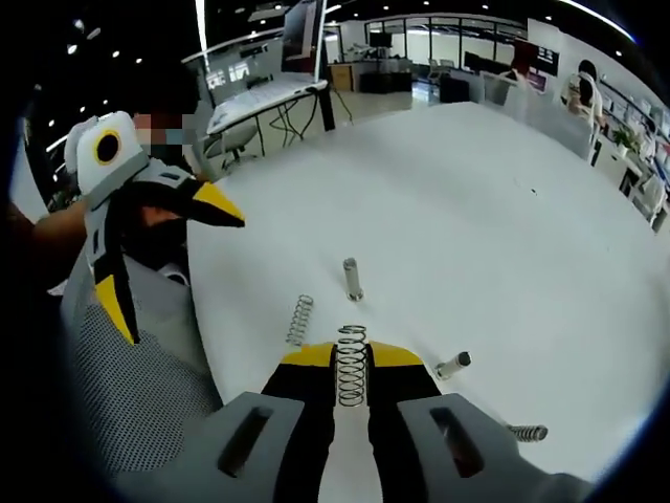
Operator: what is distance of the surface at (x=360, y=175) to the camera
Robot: 38.5 centimetres
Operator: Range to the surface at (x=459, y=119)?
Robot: 58.4 centimetres
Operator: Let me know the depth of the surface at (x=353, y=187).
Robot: 36.2 centimetres
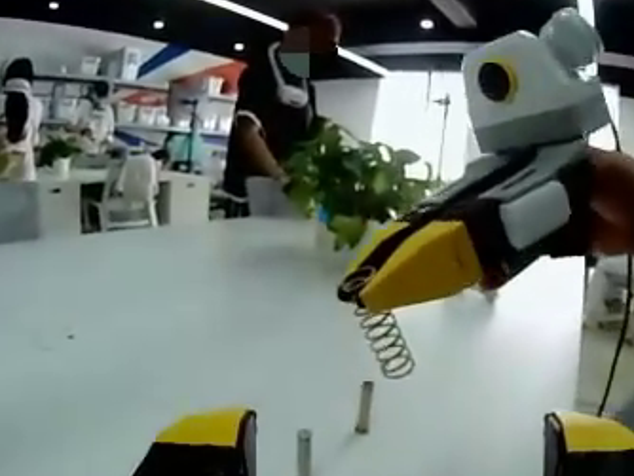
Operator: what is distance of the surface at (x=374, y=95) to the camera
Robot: 588.3 centimetres
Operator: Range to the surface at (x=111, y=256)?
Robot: 89.3 centimetres
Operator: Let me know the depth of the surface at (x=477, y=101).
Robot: 20.6 centimetres
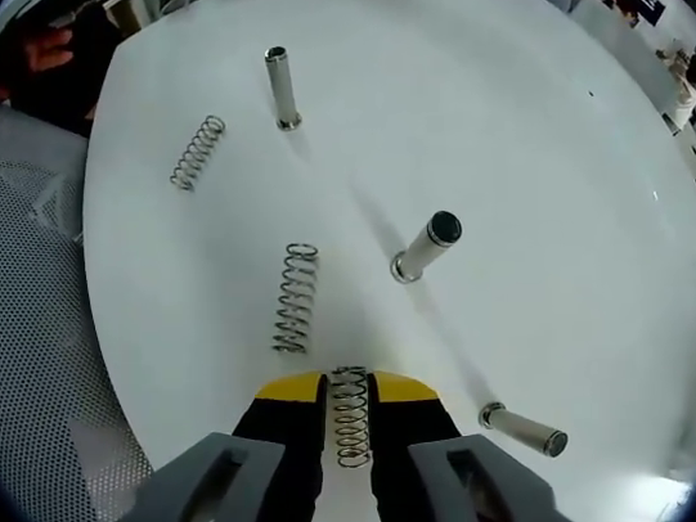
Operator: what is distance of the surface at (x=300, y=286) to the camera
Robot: 13.5 centimetres
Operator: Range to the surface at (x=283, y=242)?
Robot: 14.1 centimetres
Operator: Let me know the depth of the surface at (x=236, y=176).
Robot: 15.1 centimetres
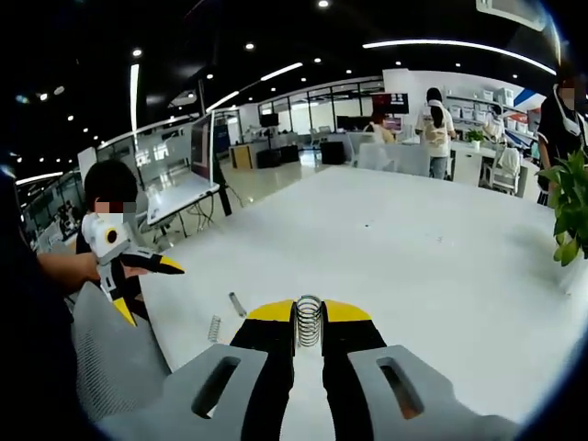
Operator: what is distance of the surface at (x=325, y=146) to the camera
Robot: 490.5 centimetres
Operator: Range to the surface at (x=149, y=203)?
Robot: 60.1 centimetres
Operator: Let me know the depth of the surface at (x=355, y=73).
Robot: 453.4 centimetres
